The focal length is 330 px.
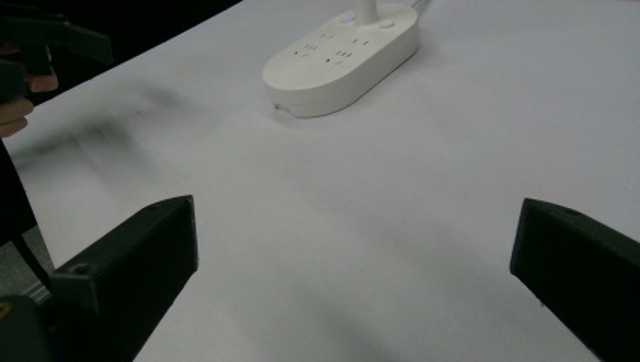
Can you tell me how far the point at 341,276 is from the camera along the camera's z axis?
18.2 cm

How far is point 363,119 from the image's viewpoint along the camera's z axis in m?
0.270

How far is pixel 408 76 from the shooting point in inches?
11.69

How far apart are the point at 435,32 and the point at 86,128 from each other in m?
0.416

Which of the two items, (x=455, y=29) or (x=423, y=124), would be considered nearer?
(x=423, y=124)

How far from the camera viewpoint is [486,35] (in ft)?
1.016

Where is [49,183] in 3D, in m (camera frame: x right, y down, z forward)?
(-0.272, 0.003, 0.328)

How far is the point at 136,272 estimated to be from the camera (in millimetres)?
68

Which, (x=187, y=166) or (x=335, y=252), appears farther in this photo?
(x=187, y=166)

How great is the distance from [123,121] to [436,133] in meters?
0.349

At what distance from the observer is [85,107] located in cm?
44.1

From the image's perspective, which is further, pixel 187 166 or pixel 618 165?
pixel 187 166

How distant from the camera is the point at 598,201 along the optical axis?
172 mm

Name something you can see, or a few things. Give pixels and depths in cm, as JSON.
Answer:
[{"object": "strip", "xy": [340, 58], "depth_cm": 28.9}]

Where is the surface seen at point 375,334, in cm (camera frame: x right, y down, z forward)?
(2.7, 7.4, 15.7)

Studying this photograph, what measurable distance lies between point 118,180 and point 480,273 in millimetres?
303

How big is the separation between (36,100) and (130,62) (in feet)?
0.517

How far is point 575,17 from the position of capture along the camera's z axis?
293 mm
